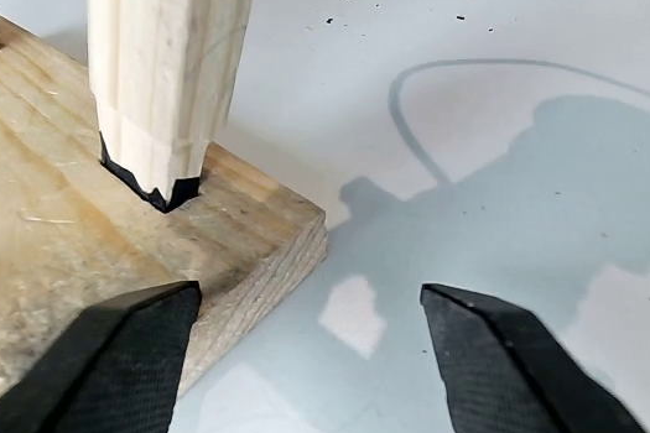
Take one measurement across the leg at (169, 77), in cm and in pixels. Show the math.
Real size ≈ 4.1 cm
Edge pixels: (91, 77), (234, 77)
Size in pixels = 234 - 91 = 143 px
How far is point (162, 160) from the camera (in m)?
0.113
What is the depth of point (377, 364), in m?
0.120
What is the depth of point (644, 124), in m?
0.172
